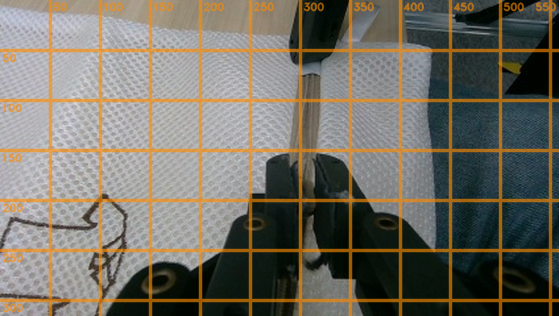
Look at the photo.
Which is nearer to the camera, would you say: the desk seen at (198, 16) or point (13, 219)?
The closer one is point (13, 219).
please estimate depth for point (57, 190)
Its depth is about 5.6 in.
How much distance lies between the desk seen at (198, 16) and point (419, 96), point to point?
They're about 6.4 in apart.
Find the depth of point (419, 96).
Approximately 6.2 in.
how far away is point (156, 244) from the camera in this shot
The depth is 5.3 in.
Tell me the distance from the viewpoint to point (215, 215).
Around 5.4 in.
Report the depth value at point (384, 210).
Looks like 5.2 in.
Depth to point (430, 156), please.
Roughly 5.7 in.
